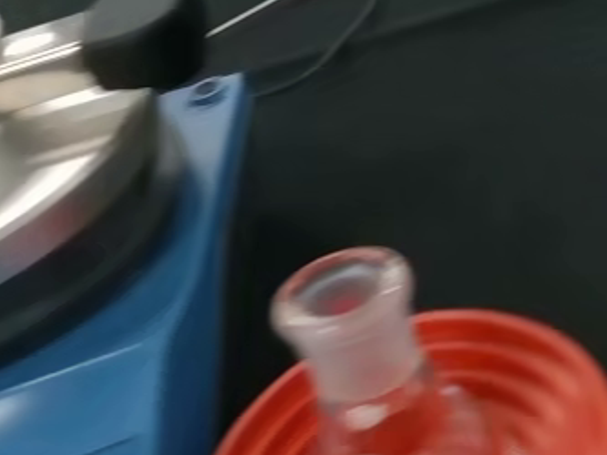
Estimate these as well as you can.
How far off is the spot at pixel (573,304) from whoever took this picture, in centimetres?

32.9

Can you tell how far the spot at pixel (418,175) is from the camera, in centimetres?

41.3

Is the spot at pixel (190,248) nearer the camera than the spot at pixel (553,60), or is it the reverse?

spot at pixel (190,248)

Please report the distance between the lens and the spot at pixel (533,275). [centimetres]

34.6

